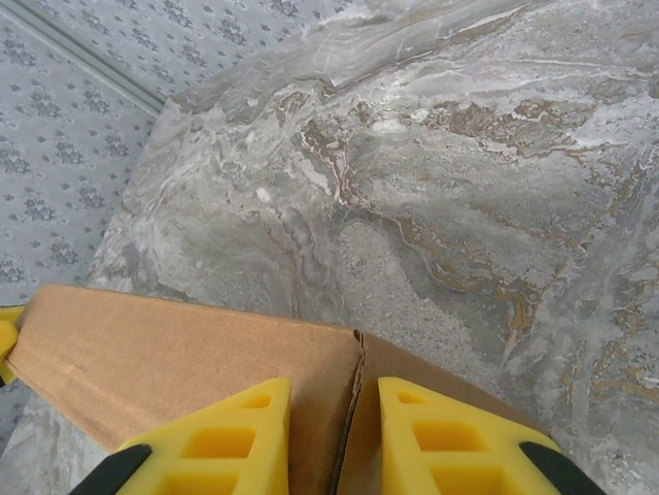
- the spot at (516, 151) ↔ the spot at (103, 239) distance (cm): 69
- depth to the spot at (488, 213) (cm): 26
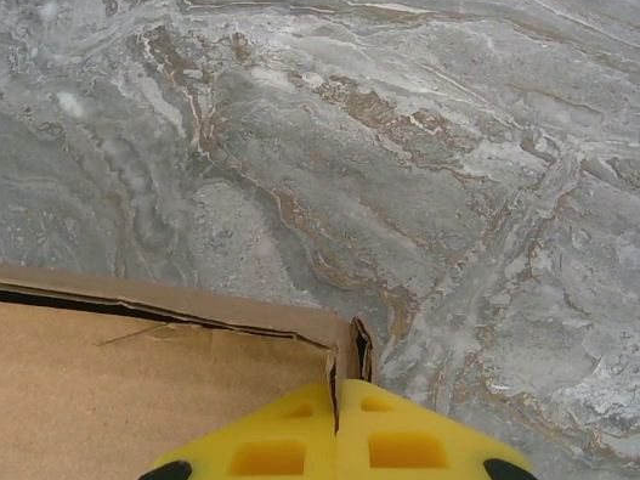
- the spot at (413, 287) ↔ the spot at (135, 235) distance (cm): 18
- depth to the spot at (488, 407) (cm): 26
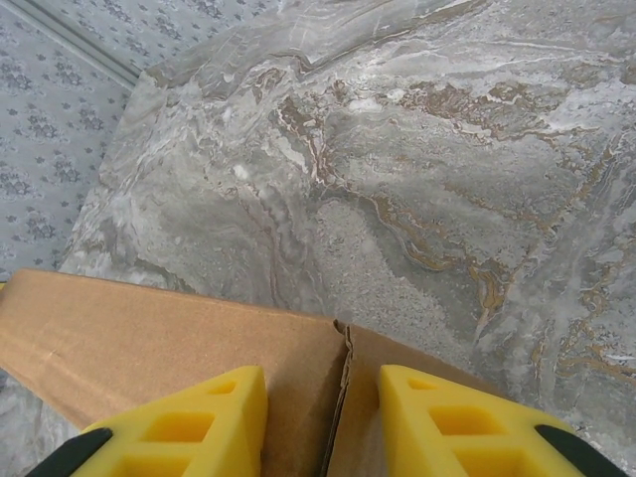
- the spot at (224, 402) ↔ the spot at (427, 71) distance (cm): 31
- depth to the spot at (177, 298) (cm): 14
